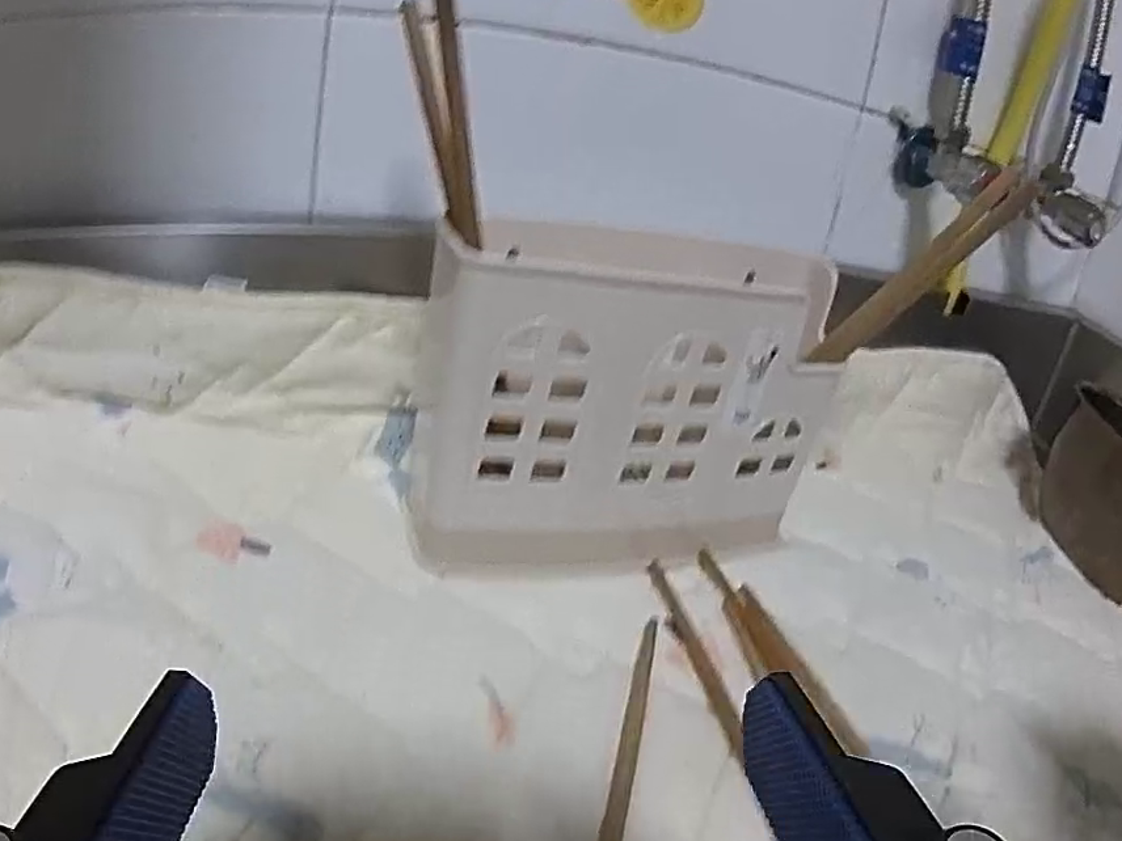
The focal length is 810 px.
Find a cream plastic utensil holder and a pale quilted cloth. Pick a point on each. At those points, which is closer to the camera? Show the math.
Cream plastic utensil holder: at (619, 400), depth ~ 31.8 cm
Pale quilted cloth: at (154, 477), depth ~ 36.0 cm
Comparison: 31.8 < 36.0
Closer: cream plastic utensil holder
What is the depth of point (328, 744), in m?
0.264
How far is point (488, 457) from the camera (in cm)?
32.5
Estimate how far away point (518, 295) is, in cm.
28.5
